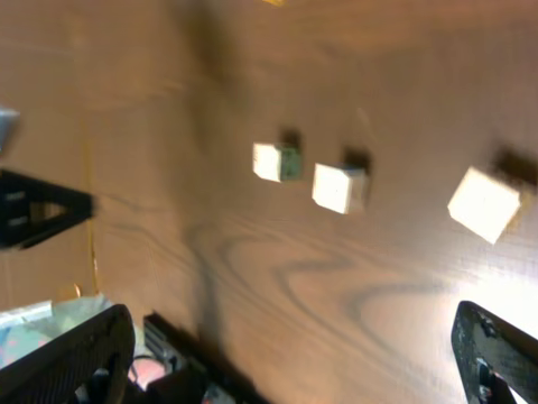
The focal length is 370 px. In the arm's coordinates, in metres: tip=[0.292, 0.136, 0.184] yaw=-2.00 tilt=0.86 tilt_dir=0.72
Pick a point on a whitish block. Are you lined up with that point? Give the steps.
Whitish block: pixel (484, 203)
Where the gripper would land, going straight down: (494, 239)
Offset right in the image ≈ -0.006 m
Offset up in the image ≈ 0.020 m
Image right, in the arm's axes = (cos(yaw), sin(yaw)) = (cos(-2.00), sin(-2.00)) = (-0.416, -0.909)
Image up, in the arm's axes = (-sin(yaw), cos(yaw)) = (0.909, -0.416)
Move = offset right × image right + offset up × image up = -0.006 × (-0.416, -0.909) + 0.020 × (0.909, -0.416) = (0.021, -0.003) m
Target = tip + move = (0.292, 0.136) + (0.021, -0.003) = (0.313, 0.133) m
Distance to move = √(0.021² + (-0.003)²) = 0.021 m
Lined up (within 0.02 m)? 0.021 ≥ 0.02, so no
